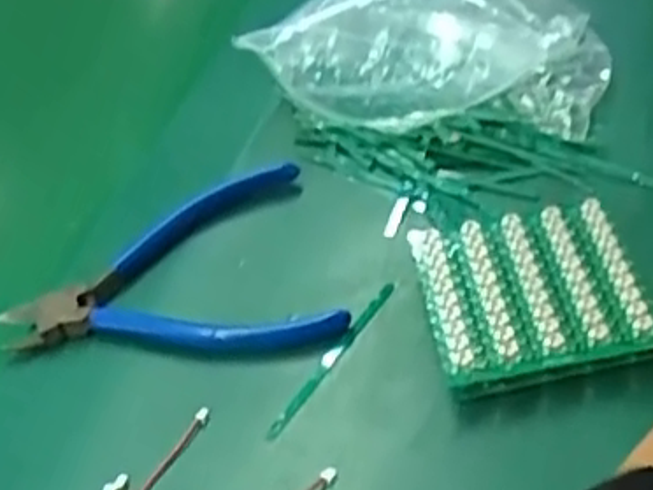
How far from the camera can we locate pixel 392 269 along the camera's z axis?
441 mm

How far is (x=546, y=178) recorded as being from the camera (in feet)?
1.543

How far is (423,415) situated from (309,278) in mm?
102

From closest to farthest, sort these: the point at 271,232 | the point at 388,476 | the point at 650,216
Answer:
the point at 388,476, the point at 650,216, the point at 271,232

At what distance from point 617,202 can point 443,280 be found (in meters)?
0.092

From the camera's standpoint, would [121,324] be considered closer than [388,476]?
No

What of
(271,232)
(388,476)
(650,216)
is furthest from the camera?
(271,232)

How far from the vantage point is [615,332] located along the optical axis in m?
0.383

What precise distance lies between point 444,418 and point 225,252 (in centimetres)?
14.5

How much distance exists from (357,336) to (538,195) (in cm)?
11.4

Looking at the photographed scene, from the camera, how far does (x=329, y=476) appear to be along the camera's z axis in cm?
37.5

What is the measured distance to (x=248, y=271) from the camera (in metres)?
0.471

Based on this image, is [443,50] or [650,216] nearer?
[650,216]

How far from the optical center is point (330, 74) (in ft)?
1.804

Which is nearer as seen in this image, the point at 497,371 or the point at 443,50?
the point at 497,371

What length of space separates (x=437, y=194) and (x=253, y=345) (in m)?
0.114

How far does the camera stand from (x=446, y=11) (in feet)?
1.745

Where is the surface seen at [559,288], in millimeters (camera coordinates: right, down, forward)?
(95, 18, 402)

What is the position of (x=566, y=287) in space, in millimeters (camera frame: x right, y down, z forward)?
(98, 17, 402)

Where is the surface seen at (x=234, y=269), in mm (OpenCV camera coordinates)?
(-43, 11, 473)

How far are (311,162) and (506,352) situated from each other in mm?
170

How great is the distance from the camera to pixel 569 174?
46.9 cm

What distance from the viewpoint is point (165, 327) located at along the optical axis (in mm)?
430
